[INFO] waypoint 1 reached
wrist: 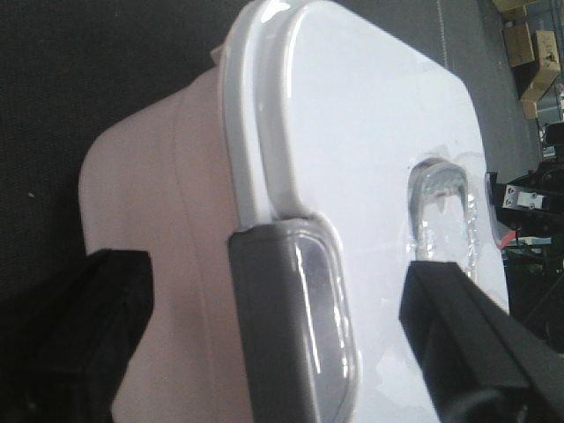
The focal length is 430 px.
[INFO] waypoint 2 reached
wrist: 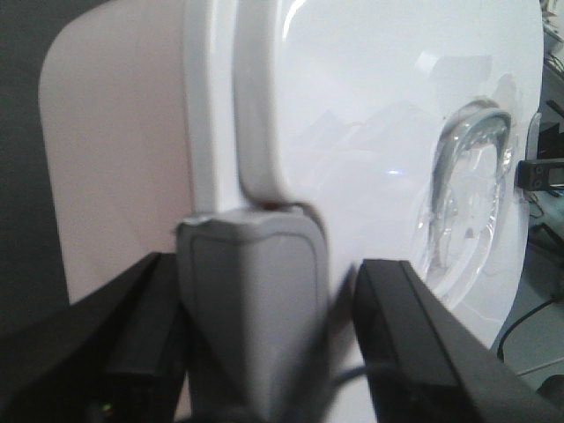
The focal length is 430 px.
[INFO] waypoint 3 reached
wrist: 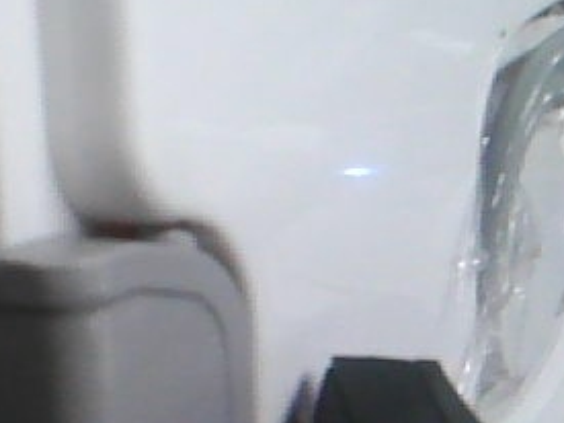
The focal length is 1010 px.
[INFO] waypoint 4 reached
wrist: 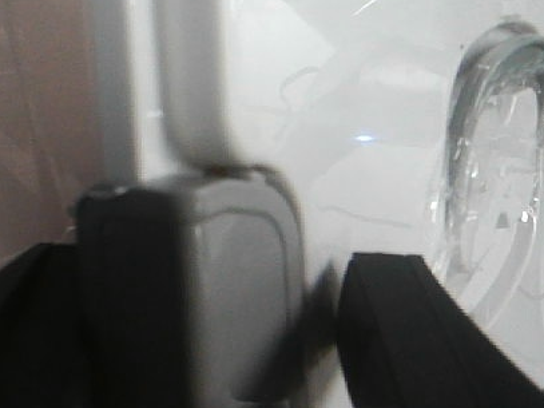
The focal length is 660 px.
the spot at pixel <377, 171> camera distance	13.6 cm
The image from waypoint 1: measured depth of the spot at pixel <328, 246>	12.2 cm
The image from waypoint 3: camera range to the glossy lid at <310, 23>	12.8 cm
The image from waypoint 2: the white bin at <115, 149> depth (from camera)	11.4 cm
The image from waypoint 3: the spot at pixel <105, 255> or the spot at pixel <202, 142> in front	the spot at pixel <105, 255>
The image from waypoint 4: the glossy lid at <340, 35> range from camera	11.7 cm
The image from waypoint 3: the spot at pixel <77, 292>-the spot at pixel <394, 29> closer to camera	the spot at pixel <77, 292>
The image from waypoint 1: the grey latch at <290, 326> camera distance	10.7 cm
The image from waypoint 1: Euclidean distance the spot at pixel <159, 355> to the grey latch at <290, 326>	7.0 cm
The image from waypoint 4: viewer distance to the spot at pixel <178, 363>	8.9 cm
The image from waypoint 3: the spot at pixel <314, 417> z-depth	11.3 cm
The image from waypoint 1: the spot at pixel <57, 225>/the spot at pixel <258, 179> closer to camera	the spot at pixel <258, 179>
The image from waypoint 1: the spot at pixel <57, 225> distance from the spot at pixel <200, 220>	10.3 cm
